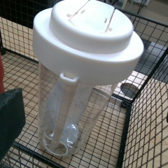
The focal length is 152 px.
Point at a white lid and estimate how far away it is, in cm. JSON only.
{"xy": [89, 38], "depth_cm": 8.8}
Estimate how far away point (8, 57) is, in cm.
34.0
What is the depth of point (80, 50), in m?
0.09
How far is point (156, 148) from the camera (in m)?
0.26
